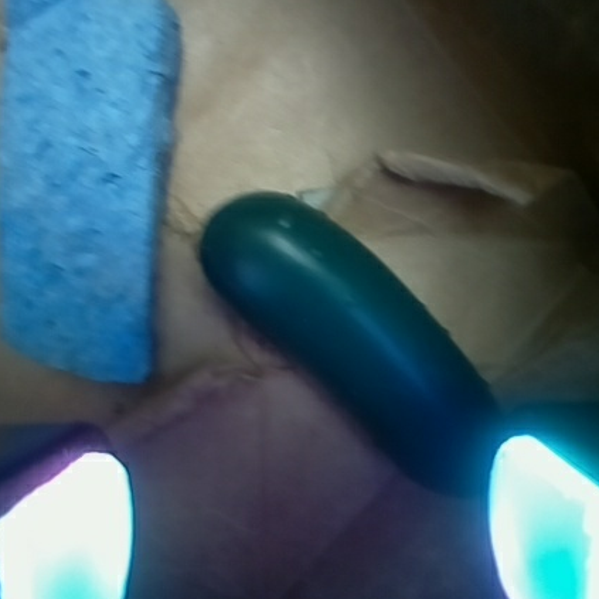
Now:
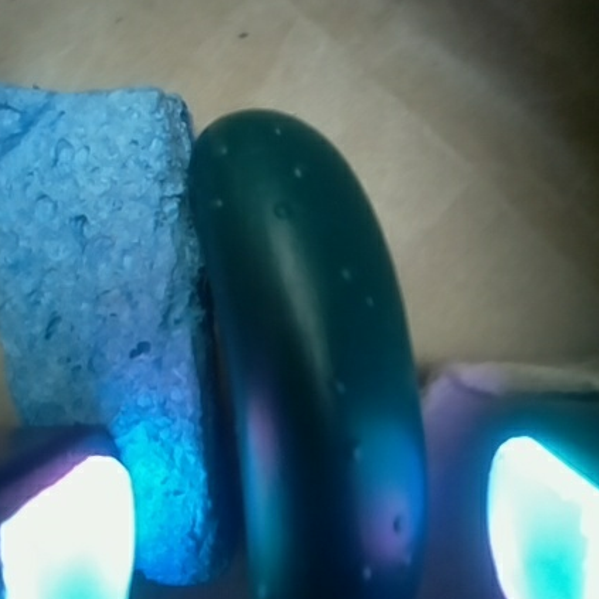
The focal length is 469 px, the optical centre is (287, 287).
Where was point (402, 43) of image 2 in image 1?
out of view
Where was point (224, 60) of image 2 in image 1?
out of view
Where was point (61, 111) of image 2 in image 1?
moved
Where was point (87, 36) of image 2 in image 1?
out of view
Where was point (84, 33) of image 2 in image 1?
out of view
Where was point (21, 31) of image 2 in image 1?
out of view
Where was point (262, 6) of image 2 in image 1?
out of view
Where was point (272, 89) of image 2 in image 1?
out of view
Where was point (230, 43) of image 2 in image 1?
out of view
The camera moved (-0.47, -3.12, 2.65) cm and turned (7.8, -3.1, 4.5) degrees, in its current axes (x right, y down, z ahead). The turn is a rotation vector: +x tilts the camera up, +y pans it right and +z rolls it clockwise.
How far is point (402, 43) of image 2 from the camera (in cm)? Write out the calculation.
In image 1: out of view, so can't triangulate
Depth by eye ≈ 9.9 cm
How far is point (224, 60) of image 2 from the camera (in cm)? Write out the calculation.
In image 1: out of view, so can't triangulate
Depth by eye ≈ 9.5 cm
